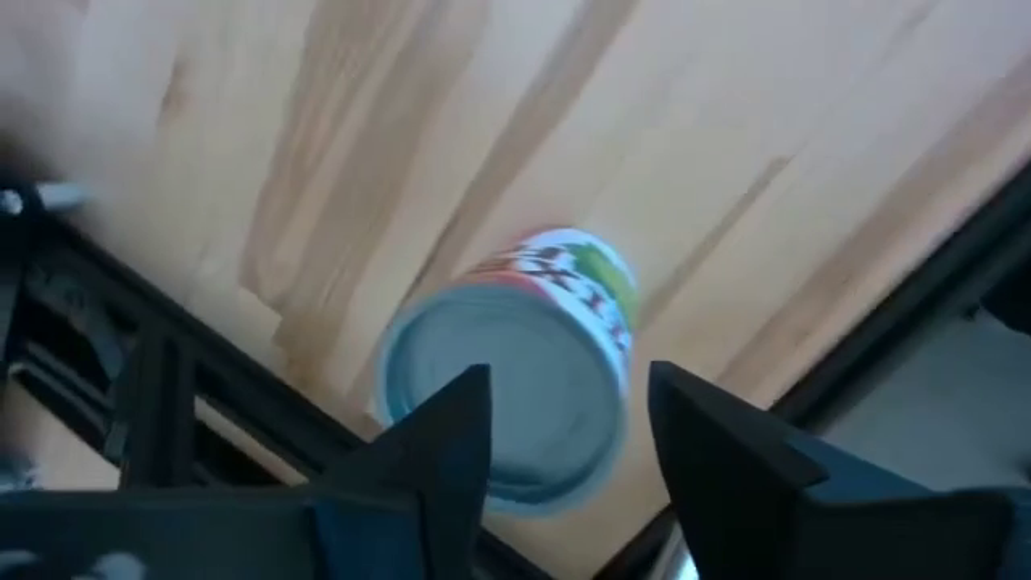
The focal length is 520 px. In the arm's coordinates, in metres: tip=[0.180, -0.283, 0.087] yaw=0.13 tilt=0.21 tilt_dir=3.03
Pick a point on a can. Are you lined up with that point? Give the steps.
Can: at (506, 379)
Where the gripper would land: (575, 360)
Gap right in the image: about -0.017 m
Gap up in the image: about -0.007 m
Image right, in the arm's axes = (cos(yaw), sin(yaw)) = (cos(0.13), sin(0.13)) = (0.992, 0.130)
Image up, in the arm's axes = (-sin(yaw), cos(yaw)) = (-0.130, 0.992)
Move = gap right * image right + gap up * image up = -0.017 * (0.992, 0.130) + (-0.007) * (-0.130, 0.992) = (-0.016, -0.009) m
Goal = tip + move = (0.180, -0.283) + (-0.016, -0.009) = (0.164, -0.292) m
Length of the move = sqrt((-0.016)^2 + (-0.009)^2) = 0.018 m
Lined up (within 0.02 m)? 0.018 < 0.02, so yes
